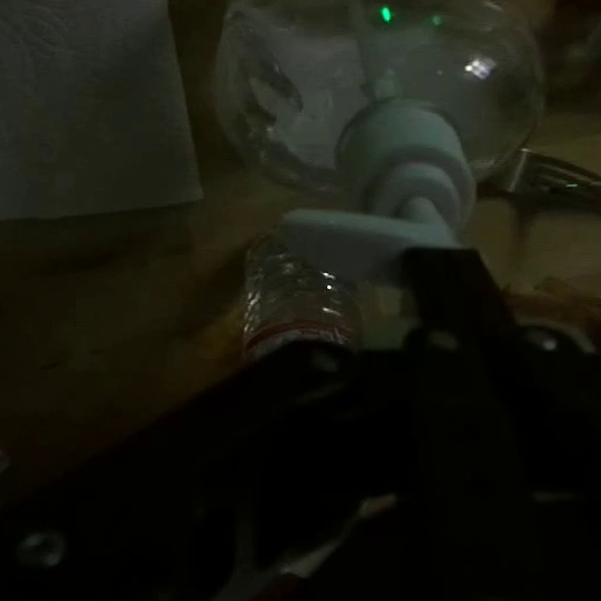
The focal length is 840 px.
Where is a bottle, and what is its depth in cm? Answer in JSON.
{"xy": [302, 303], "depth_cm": 40.4}
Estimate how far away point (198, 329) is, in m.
0.511
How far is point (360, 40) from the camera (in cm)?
23.2
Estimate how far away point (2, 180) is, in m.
0.450
